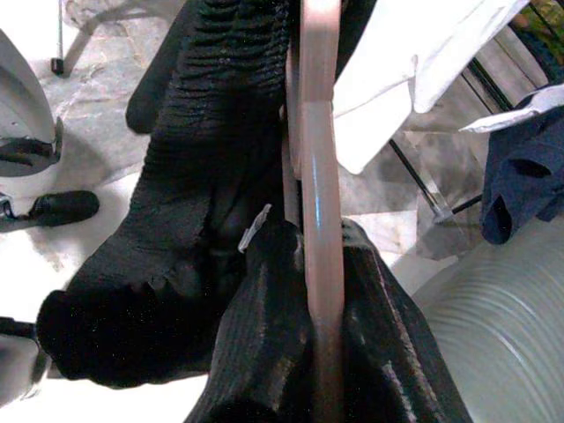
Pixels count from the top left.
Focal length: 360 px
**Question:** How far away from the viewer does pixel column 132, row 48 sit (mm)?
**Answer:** 941mm.

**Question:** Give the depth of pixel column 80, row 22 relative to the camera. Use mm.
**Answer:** 912mm.

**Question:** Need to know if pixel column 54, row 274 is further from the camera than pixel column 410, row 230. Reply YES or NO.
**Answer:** NO.

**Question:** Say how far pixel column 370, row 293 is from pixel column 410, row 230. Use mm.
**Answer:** 1067mm.

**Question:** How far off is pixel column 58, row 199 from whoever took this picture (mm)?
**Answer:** 709mm.

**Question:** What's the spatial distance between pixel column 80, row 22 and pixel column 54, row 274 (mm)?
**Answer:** 649mm.

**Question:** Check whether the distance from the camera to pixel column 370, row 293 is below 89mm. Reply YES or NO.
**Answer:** YES.

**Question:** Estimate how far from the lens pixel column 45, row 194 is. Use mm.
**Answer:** 722mm.

